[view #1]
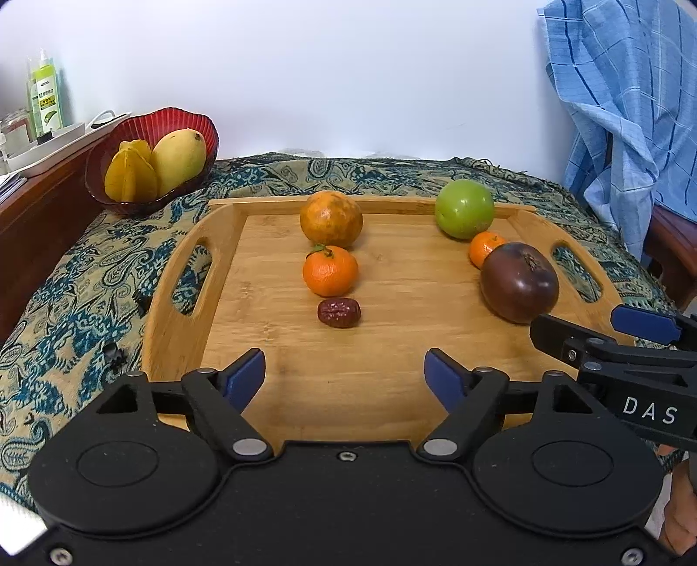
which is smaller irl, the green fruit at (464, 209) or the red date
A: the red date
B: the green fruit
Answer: A
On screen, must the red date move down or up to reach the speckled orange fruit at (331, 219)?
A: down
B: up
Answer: B
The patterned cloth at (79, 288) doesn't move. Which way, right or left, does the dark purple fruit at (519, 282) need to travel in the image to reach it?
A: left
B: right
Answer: A
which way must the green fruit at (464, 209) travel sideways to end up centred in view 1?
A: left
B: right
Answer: A
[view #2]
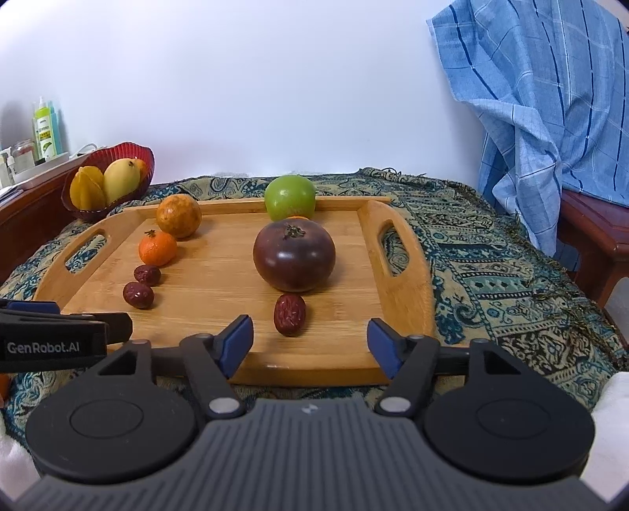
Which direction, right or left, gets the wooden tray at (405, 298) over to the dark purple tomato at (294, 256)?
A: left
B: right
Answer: A
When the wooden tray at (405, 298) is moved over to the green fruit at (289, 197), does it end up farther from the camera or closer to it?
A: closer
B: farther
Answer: B
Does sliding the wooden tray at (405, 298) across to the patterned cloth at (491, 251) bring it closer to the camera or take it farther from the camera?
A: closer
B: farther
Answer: B
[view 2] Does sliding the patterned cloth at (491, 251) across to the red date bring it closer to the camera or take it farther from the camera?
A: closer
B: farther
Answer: A
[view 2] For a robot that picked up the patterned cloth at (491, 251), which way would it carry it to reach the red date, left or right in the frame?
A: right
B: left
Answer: B
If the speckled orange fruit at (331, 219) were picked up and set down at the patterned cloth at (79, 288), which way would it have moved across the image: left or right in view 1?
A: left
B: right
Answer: A
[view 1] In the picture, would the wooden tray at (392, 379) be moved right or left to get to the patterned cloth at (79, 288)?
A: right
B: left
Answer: B
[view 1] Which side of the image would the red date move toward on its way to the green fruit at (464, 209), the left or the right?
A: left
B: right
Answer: B
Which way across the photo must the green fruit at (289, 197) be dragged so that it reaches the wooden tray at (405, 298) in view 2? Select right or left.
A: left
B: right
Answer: B
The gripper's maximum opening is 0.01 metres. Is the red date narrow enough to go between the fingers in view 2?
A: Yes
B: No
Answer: B
